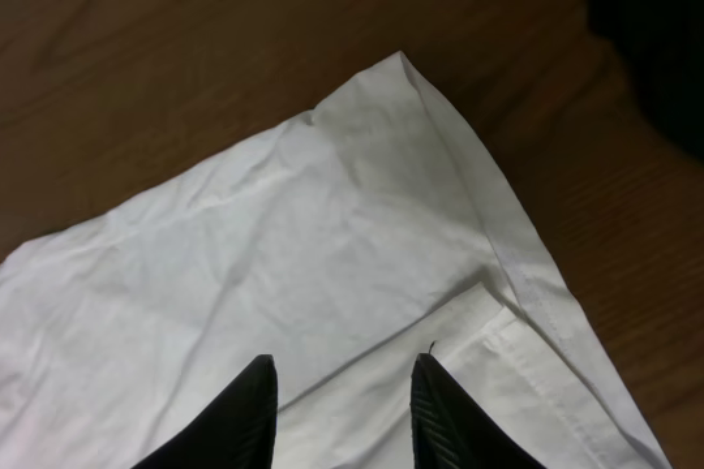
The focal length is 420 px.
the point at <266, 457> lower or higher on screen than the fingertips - Lower.
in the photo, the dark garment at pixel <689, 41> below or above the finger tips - Above.
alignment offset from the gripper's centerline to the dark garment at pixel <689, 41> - 0.165 metres to the right, then 0.071 metres up.
